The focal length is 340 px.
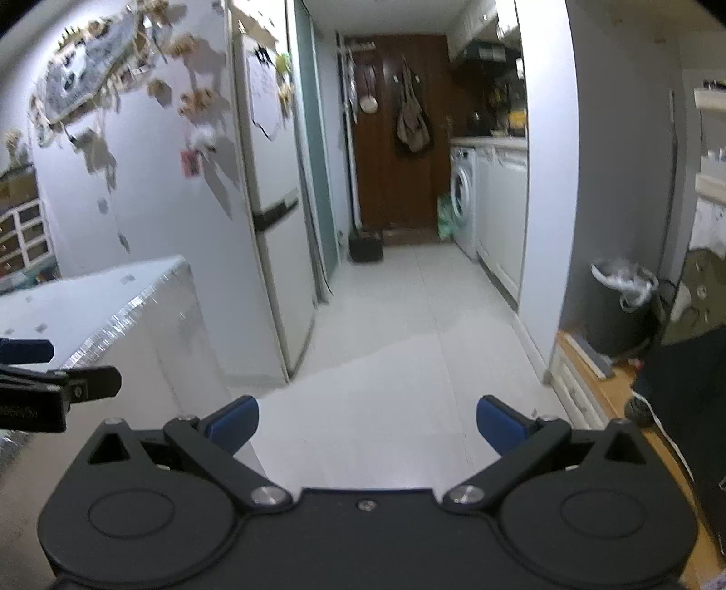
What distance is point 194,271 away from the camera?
1119 mm

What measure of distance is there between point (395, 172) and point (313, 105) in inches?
48.64

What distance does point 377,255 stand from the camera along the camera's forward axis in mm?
2502

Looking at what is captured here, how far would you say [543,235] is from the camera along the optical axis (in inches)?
45.95

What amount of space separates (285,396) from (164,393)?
0.878m

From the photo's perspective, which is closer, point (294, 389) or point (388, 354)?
point (294, 389)

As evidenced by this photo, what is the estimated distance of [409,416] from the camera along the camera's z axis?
116.2cm

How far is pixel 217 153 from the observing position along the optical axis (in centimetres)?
91.8

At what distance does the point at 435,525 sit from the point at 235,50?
4.034 ft

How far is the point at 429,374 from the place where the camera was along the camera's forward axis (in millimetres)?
1352

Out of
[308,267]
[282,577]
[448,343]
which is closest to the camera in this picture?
[282,577]

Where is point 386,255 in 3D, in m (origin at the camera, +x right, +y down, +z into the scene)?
(0.120, -0.474, 2.663)

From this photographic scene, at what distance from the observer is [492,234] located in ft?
6.214

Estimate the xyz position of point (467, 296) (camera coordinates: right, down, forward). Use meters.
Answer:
(0.565, -0.108, 1.941)

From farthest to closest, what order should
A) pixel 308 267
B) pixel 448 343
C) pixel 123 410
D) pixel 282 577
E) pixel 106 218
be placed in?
pixel 308 267
pixel 448 343
pixel 106 218
pixel 123 410
pixel 282 577

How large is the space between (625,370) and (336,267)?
197.1 cm

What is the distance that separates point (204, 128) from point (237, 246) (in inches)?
16.65

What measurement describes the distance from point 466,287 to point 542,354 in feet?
2.836

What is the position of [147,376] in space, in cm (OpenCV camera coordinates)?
(-32.1, 8.7, 40.0)

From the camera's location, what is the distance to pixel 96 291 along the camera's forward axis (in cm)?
44.5

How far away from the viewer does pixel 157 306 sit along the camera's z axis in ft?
1.434

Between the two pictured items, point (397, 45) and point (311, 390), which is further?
point (397, 45)

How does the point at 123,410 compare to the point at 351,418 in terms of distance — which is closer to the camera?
the point at 123,410
